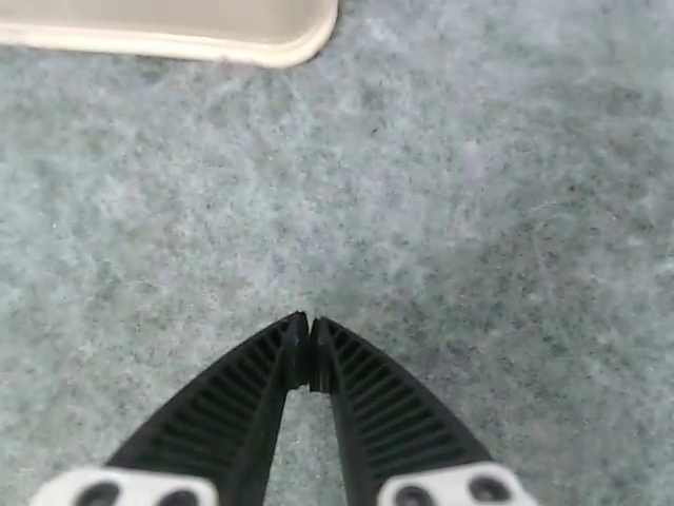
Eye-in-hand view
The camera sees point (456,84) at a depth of 6in.
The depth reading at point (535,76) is 6in.
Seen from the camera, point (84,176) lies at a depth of 6in.
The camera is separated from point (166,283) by 6in.
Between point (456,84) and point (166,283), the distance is 4in.
